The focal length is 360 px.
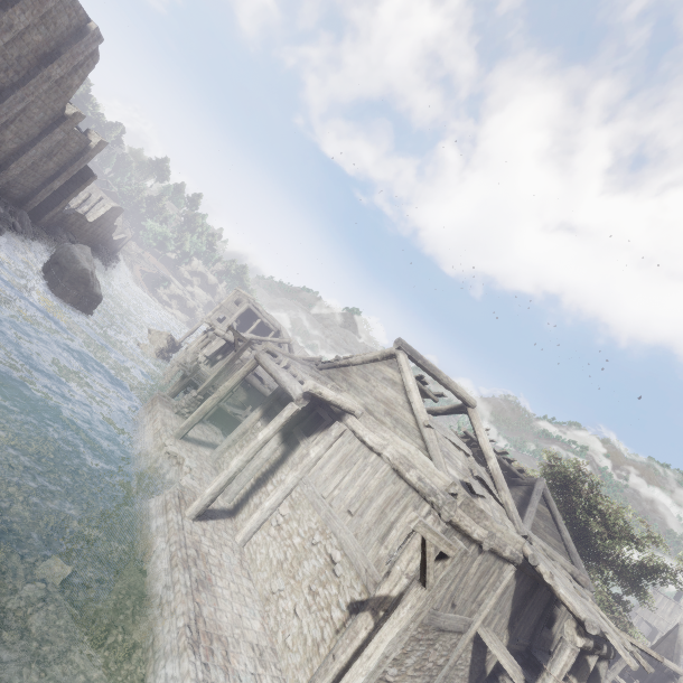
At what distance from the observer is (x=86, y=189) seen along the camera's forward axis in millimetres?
58861

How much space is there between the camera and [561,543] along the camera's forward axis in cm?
1822

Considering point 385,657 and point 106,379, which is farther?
point 106,379

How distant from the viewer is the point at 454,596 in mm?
10088

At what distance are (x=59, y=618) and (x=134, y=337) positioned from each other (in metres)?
28.6

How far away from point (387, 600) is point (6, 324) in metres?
18.4

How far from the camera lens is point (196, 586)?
28.5 feet

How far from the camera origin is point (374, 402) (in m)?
12.6

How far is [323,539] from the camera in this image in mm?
10259

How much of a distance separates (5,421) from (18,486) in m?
2.73

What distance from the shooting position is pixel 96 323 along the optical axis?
2664 centimetres

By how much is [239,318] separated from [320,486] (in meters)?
35.7

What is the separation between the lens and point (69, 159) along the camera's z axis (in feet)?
98.8

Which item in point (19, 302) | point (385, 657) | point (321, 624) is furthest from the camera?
point (19, 302)

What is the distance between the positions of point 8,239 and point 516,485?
37427 mm

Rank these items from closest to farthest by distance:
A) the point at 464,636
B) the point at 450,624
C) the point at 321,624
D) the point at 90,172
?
1. the point at 321,624
2. the point at 450,624
3. the point at 464,636
4. the point at 90,172

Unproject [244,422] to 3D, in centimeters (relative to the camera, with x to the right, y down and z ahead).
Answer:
(-430, 359, 1599)

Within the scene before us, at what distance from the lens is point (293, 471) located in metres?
12.1

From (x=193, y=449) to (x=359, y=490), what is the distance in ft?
26.6

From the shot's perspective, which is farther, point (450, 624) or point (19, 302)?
point (19, 302)

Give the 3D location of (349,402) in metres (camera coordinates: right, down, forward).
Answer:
(0.30, 2.13, 12.57)

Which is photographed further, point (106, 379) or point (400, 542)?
point (106, 379)

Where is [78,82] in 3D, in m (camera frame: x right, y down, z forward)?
(-18.00, -17.78, 24.50)
